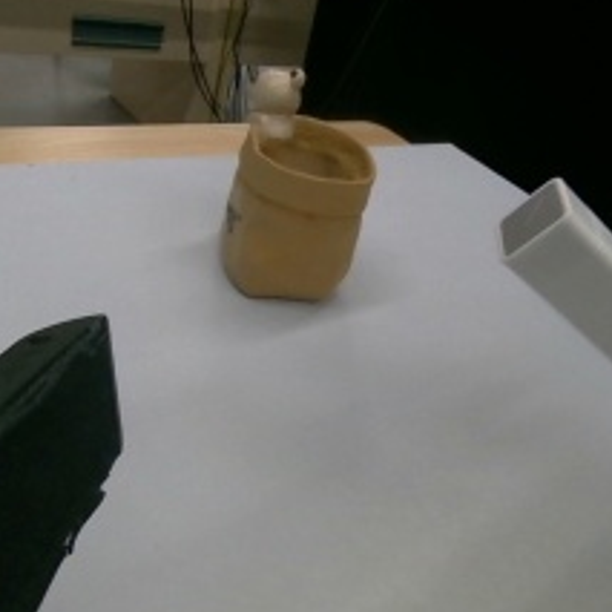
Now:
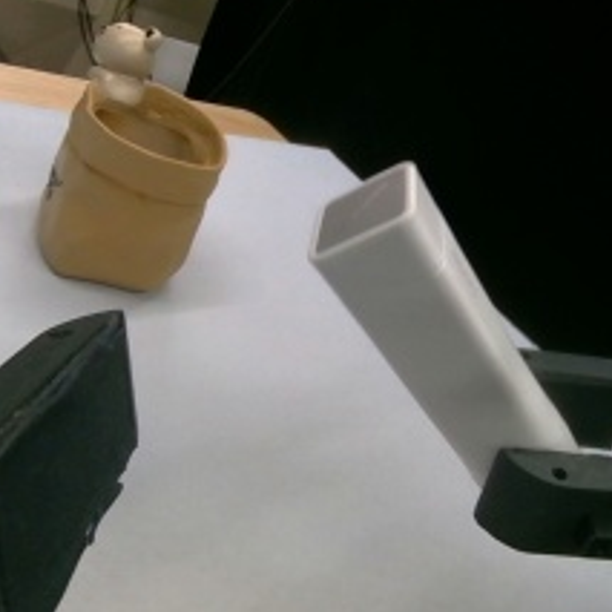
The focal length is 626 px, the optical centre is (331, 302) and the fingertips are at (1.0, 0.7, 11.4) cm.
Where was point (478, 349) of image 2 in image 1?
out of view
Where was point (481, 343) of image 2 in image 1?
out of view
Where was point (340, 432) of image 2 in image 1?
[517, 401]
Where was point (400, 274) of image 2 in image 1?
[571, 260]
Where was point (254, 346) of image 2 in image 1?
[422, 335]
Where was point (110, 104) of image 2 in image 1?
[270, 142]
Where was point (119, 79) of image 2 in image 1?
[273, 118]
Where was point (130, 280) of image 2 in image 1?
[307, 291]
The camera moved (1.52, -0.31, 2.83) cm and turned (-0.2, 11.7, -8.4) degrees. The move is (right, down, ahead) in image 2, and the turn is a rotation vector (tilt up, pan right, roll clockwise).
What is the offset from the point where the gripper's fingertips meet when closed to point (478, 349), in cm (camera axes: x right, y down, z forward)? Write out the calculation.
Same point in image 1: out of view, so can't triangulate
Depth by eye ≈ 11.2 cm
Right of the camera = (x − centre x) × depth / focal length = (478 − 331) × 11.2 / 626 = 2.6 cm
Down from the camera = (y − centre y) × depth / focal length = (349 − 302) × 11.2 / 626 = 0.8 cm
Offset = (right, down, depth) − fingertips = (2.6, 0.8, 11.2) − (1.0, 0.7, 11.4) = (1.6, 0.1, -0.2) cm
Between the fingers? yes
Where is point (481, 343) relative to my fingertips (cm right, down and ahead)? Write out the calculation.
Same point in image 1: out of view, so can't triangulate
Depth by eye ≈ 11.2 cm
Right of the camera = (x − centre x) × depth / focal length = (481 − 331) × 11.2 / 626 = 2.7 cm
Down from the camera = (y − centre y) × depth / focal length = (343 − 302) × 11.2 / 626 = 0.7 cm
Offset = (right, down, depth) − fingertips = (2.7, 0.7, 11.2) − (1.0, 0.7, 11.4) = (1.7, 0.0, -0.2) cm
Between the fingers? yes
